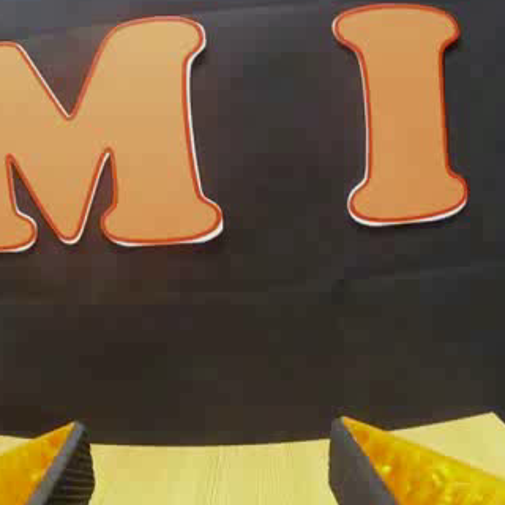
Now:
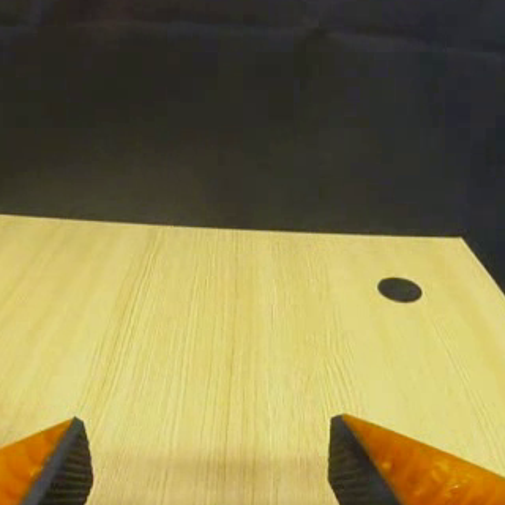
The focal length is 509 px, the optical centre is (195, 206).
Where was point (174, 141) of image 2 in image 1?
[229, 380]
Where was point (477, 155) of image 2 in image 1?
[495, 347]
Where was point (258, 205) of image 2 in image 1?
[308, 424]
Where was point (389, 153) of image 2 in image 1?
[417, 364]
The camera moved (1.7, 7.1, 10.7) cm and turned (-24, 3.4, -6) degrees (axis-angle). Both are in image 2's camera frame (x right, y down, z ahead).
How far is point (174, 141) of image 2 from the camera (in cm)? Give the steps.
In image 1: (229, 380)
Lens distortion: too large to triangulate
Depth ≈ 61.9 cm
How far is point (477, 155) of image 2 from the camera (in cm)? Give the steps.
In image 1: (495, 347)
Lens distortion: too large to triangulate
Depth ≈ 59.0 cm
